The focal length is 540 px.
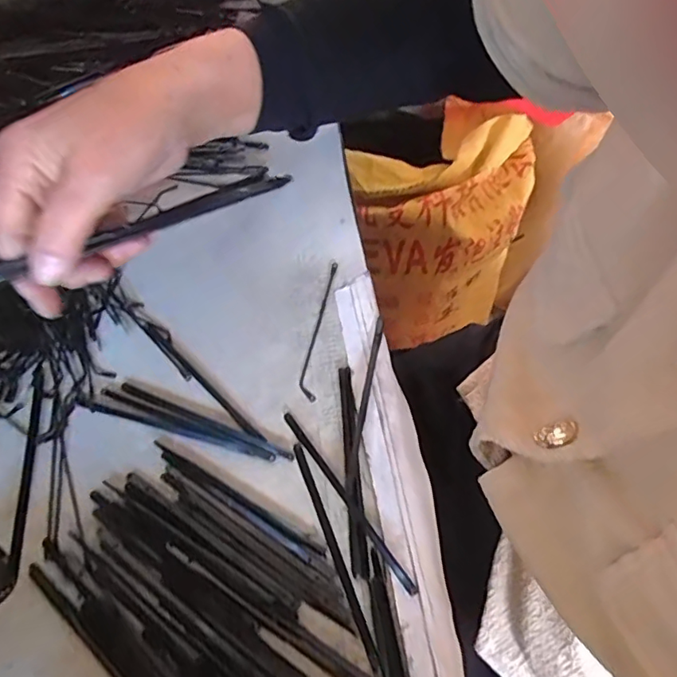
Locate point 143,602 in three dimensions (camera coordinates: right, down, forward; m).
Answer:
(-0.081, 0.110, 0.225)

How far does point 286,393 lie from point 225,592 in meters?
0.095

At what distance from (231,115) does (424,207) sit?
0.364 m

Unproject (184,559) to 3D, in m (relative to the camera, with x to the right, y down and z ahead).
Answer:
(-0.066, 0.095, 0.233)

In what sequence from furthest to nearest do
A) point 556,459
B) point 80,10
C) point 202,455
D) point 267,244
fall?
point 80,10 → point 267,244 → point 202,455 → point 556,459

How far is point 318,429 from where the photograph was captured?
26.5 centimetres

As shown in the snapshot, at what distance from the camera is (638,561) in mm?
188

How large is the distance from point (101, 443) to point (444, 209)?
0.466 metres

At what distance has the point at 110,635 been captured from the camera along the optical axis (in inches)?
8.68

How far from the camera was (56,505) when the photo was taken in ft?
0.822

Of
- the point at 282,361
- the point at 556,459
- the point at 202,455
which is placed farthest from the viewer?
the point at 282,361

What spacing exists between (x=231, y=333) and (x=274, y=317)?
2.5 cm

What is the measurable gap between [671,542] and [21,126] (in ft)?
1.006

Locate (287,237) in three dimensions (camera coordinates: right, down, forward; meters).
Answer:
(-0.031, -0.062, 0.334)

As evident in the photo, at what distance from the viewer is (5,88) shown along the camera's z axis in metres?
0.412

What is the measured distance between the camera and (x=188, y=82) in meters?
0.261

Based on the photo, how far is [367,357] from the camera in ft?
0.926

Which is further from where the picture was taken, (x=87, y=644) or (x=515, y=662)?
(x=515, y=662)

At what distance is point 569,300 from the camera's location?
0.798ft

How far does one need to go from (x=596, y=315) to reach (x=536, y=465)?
0.067 metres

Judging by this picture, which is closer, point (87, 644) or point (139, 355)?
point (87, 644)

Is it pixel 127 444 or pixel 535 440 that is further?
pixel 127 444

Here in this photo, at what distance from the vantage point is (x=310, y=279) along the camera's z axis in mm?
314
